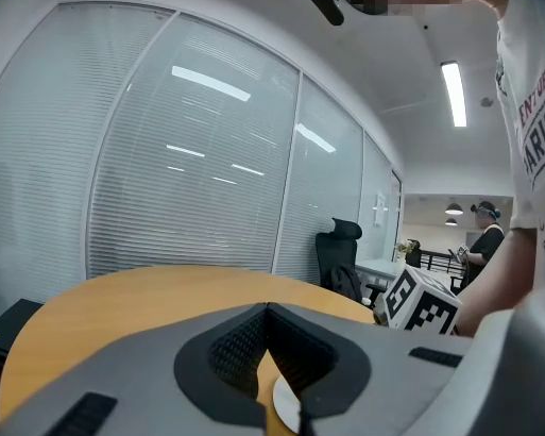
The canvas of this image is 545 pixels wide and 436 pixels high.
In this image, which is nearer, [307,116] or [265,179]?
[265,179]

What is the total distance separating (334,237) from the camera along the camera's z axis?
3.955ft

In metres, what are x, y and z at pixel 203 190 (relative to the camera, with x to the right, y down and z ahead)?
(-0.357, -0.143, 0.788)

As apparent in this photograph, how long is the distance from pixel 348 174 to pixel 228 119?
3.996 ft

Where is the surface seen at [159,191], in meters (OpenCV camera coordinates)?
(-0.537, -0.131, 0.669)

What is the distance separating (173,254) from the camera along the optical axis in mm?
716

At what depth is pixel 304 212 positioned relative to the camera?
116.6 centimetres

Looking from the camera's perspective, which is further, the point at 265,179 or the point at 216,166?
the point at 265,179

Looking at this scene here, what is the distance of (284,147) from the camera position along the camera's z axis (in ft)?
3.448

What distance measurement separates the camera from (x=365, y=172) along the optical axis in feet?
5.665

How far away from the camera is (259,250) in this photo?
3.242 ft

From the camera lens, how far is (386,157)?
2166 millimetres

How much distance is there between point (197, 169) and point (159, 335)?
837 millimetres

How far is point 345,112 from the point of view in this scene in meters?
1.491

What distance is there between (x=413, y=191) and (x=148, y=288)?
4014 mm

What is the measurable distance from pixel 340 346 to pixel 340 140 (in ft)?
5.578

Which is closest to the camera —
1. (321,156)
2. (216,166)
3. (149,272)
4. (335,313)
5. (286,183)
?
(335,313)

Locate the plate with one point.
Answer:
(286, 411)
